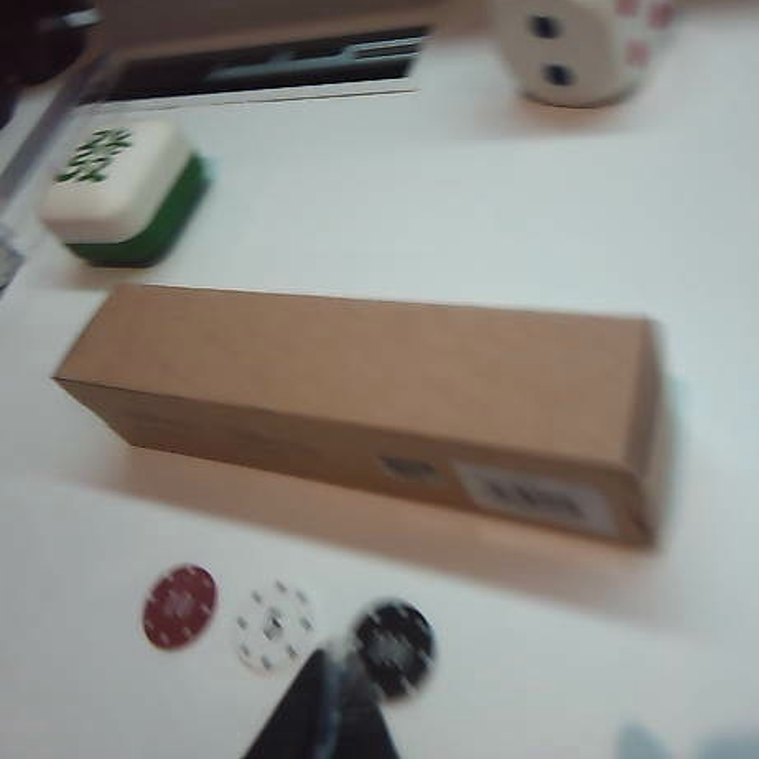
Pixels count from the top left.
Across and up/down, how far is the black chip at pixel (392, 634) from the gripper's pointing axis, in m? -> Right by 0.001 m, down by 0.182 m
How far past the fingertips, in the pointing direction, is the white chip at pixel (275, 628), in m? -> 0.161 m
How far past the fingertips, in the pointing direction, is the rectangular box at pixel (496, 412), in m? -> 0.170 m
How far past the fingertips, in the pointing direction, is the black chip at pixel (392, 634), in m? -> 0.148 m
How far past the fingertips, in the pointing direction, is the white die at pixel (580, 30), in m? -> 0.397 m
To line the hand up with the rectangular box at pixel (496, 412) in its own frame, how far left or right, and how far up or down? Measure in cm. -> Right by 4.0 cm, down by 8.3 cm
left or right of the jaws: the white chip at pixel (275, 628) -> Left
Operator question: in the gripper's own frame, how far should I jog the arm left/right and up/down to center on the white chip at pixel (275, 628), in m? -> Left by 0.052 m, down by 0.196 m
